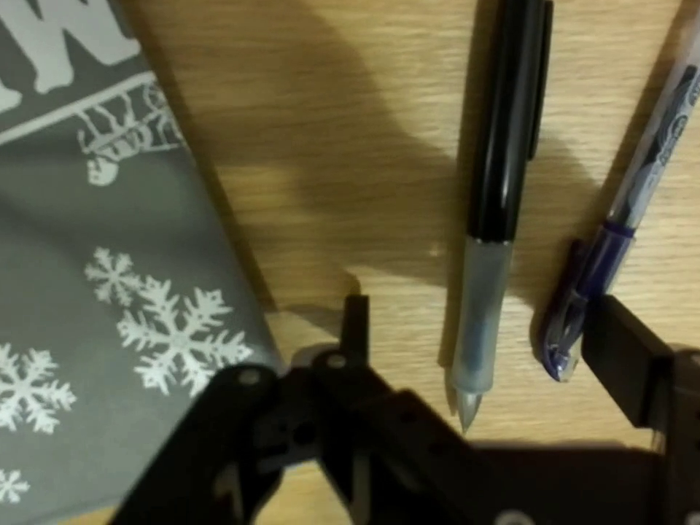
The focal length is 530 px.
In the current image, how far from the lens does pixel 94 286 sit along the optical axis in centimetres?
15.3

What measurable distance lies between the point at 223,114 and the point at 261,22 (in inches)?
1.01

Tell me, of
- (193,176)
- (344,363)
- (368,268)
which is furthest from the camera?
(368,268)

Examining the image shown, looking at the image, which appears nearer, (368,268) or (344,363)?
(344,363)

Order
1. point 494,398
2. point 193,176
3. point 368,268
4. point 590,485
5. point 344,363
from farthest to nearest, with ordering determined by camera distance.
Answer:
point 494,398, point 368,268, point 193,176, point 344,363, point 590,485

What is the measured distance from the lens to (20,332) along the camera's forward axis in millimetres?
159

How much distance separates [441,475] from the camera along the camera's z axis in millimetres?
78

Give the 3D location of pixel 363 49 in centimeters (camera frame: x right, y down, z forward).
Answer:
(0.4, -5.6, 14.0)

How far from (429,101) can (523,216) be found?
0.04 metres

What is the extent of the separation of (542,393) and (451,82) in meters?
0.11

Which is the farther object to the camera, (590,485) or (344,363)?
(344,363)

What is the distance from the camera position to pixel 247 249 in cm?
16.0

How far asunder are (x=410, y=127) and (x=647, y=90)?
6.7cm

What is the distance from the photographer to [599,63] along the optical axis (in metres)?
0.14

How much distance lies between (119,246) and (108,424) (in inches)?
2.32

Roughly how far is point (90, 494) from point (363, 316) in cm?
11.2

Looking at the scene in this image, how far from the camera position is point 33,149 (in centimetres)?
14.0

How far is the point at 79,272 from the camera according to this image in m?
0.15

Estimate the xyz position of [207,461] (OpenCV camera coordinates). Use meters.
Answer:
(-0.024, 0.033, 0.091)

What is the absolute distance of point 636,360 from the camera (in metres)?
0.13

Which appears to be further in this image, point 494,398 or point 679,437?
point 494,398

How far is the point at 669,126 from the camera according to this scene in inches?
5.68

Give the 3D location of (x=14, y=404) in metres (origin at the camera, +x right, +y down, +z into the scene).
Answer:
(-0.101, 0.043, 0.167)
